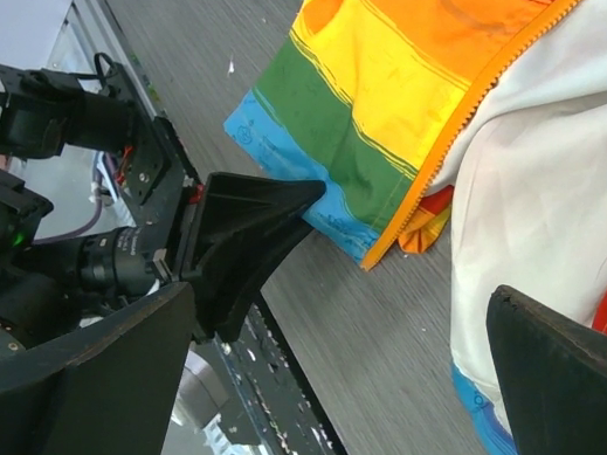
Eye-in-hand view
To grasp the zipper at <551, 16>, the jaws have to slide right.
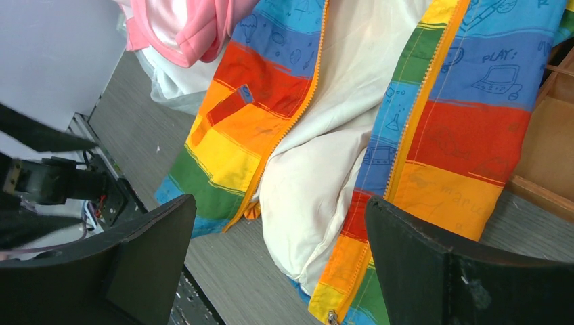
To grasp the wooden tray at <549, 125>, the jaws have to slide right.
